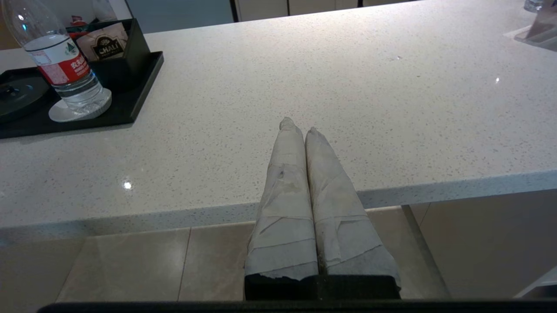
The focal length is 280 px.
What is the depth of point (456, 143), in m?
0.38
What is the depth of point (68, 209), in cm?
35.1
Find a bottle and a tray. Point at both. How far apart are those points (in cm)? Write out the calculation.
Bottle: pixel (37, 29), depth ≈ 40.0 cm
Tray: pixel (35, 124), depth ≈ 47.4 cm
Difference in the image plane ≈ 14.6 cm
Depth difference = 47.4 − 40.0 = 7.4 cm
Straight-line distance = √(difference in the image plane² + depth difference²) = √(14.6² + 7.4²) = 16.4 cm
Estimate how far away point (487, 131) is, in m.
0.39
